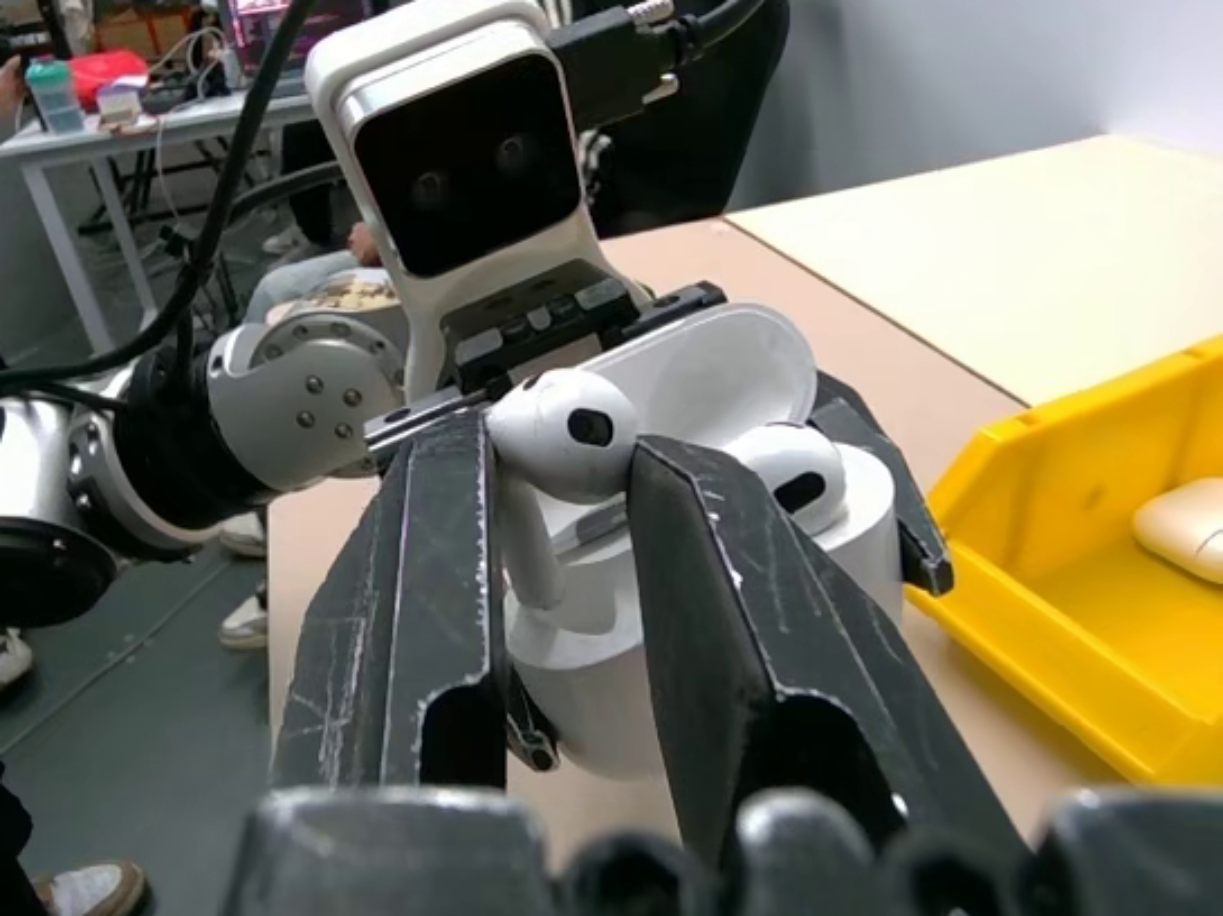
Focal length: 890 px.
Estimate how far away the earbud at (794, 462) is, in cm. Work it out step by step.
Physical size ≈ 1.4 cm
Edge pixels: (762, 428), (843, 515)
Size in pixels = √((843 − 762)² + (515 − 428)²) = 119 px
Distance = focal length × physical size ÷ size in pixels = 890 × 1.4 ÷ 119 = 10.5 cm
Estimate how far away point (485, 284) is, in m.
0.18
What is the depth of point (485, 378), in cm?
17.2
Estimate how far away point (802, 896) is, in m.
0.05
